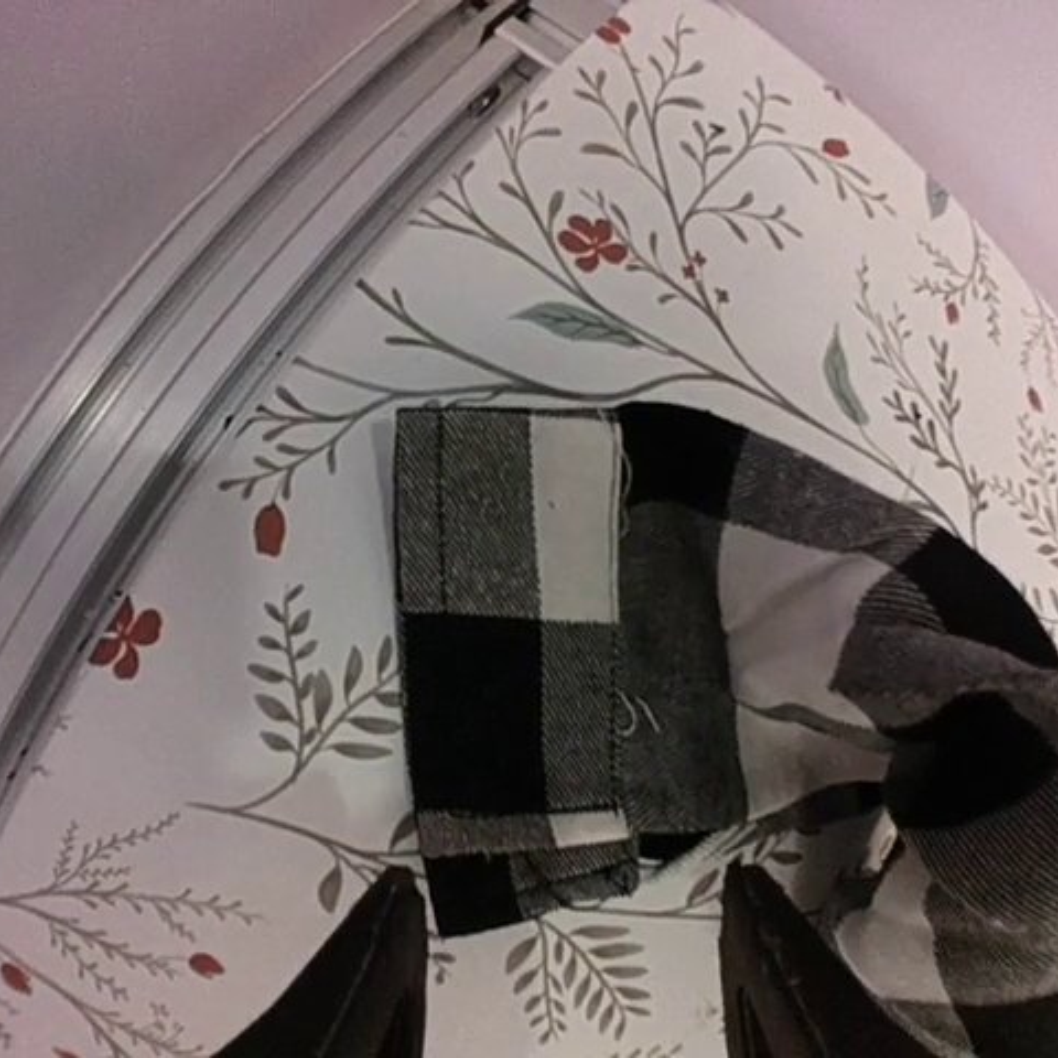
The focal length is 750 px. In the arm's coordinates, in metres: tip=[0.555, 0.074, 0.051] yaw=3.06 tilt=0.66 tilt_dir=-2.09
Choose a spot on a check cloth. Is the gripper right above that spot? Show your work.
Check cloth: at (675, 633)
Where the gripper would land: (500, 818)
Error right in the picture ≈ 0.037 m
Error up in the picture ≈ 0.036 m
Picture right, in the arm's axes = (cos(yaw), sin(yaw)) = (cos(3.06), sin(3.06)) = (-0.997, 0.082)
Picture up, in the arm's axes = (-sin(yaw), cos(yaw)) = (-0.082, -0.997)
Move = error right × picture right + error up × picture up = 0.037 × (-0.997, 0.082) + 0.036 × (-0.082, -0.997) = (-0.040, -0.033) m
Target = tip + move = (0.555, 0.074) + (-0.040, -0.033) = (0.515, 0.041) m
Length of the move = √((-0.040)² + (-0.033)²) = 0.052 m
Lined up (within 0.02 m)? 0.052 ≥ 0.02, so no
